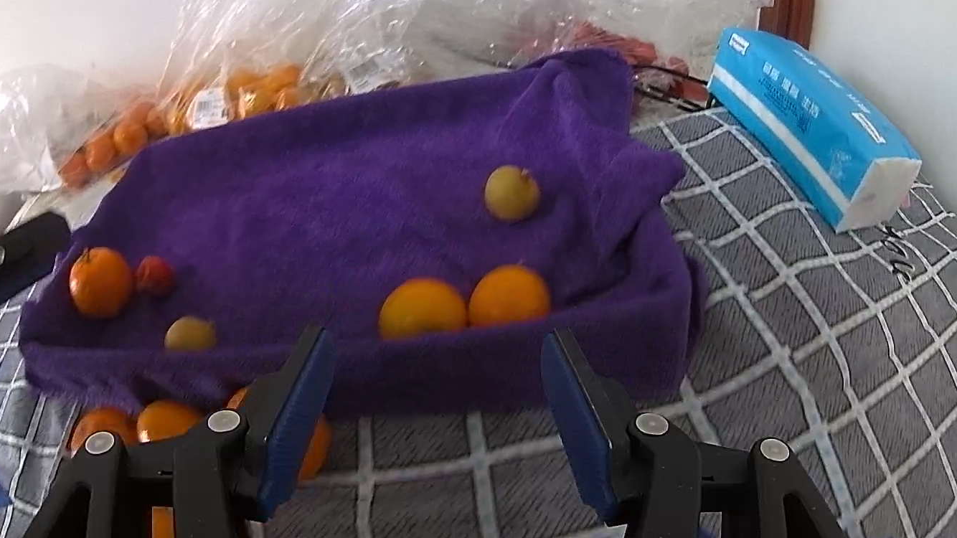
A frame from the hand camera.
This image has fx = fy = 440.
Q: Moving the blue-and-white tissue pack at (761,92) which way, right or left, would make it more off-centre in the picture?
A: Right.
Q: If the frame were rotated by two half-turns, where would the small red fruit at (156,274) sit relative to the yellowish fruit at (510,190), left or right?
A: Left.
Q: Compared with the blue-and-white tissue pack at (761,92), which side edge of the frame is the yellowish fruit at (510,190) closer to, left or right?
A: Left.
